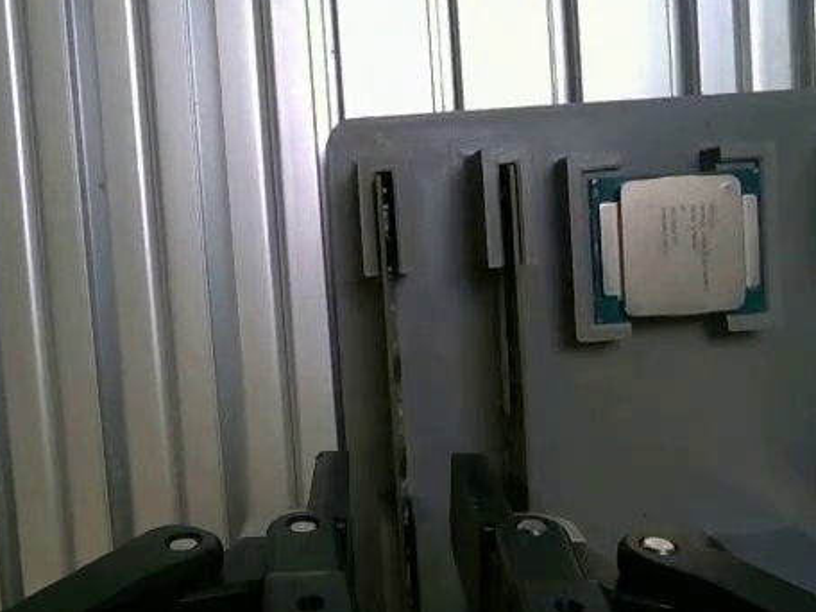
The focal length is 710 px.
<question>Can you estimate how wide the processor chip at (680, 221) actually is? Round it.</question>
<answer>About 4 centimetres</answer>
